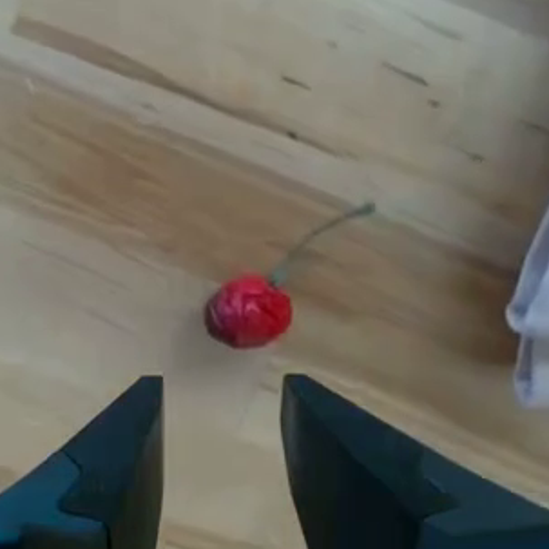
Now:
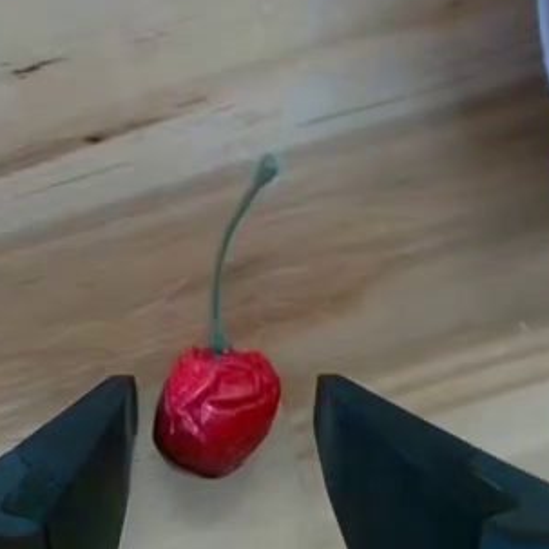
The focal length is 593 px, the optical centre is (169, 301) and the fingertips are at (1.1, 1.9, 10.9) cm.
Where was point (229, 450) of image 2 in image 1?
[245, 334]
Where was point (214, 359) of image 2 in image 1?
[267, 285]
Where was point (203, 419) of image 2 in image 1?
[246, 309]
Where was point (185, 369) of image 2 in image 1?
[247, 281]
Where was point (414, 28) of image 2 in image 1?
[477, 202]
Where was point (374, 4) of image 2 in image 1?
[469, 177]
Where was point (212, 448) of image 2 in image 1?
[238, 327]
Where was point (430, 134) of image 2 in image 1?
[447, 261]
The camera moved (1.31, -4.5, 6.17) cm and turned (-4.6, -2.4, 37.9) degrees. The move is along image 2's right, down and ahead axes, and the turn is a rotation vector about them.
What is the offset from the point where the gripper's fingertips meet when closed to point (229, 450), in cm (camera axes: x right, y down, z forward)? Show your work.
Same point in image 1: (245, 334)
Lens distortion: small
Corrected for the turn = (245, 334) rotated by (4.6, 2.4, -37.9) degrees = (258, 228)
Disparity in y = 228 - 450 = -222 px
Pixels from centre = 228 - 301 = -73 px
Depth = (focal length * move down - pixels from centre * move ahead) / disparity = (593 * (-4.5) - (-73) * 6.17) / (-222) = (-2668.5 - (-450.41)) / (-222) = -2218.09 / (-222) = 10.0 cm
Right of the camera = (x - centre x) * depth / focal length = (229 - 169) * 10.0 / 593 = 1.0 cm
Down from the camera = (y - centre y) * depth / focal length = (450 - 301) * 10.0 / 593 = 2.5 cm
From the fingertips = (right, down, depth) - fingertips = (1.0, 2.5, 10.0) - (1.1, 1.9, 10.9) = (-0.1, 0.6, -0.9) cm
If I closed now, would that point be between the fingertips? yes
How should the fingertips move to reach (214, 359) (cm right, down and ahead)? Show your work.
Same point in image 1: (267, 285)
Lens distortion: small
Corrected for the turn = (267, 285) rotated by (4.6, 2.4, -37.9) degrees = (246, 174)
Disparity in y = 174 - 359 = -185 px
Pixels from centre = 174 - 301 = -127 px
Depth = (focal length * move down - pixels from centre * move ahead) / disparity = (593 * (-4.5) - (-127) * 6.17) / (-185) = (-2668.5 - (-783.59)) / (-185) = -1884.91 / (-185) = 10.2 cm
Right of the camera = (x - centre x) * depth / focal length = (214 - 169) * 10.2 / 593 = 0.8 cm
Down from the camera = (y - centre y) * depth / focal length = (359 - 301) * 10.2 / 593 = 1.0 cm
From the fingertips = (right, down, depth) - fingertips = (0.8, 1.0, 10.2) - (1.1, 1.9, 10.9) = (-0.3, -0.9, -0.7) cm
If I closed now, would that point be between the fingertips? maybe
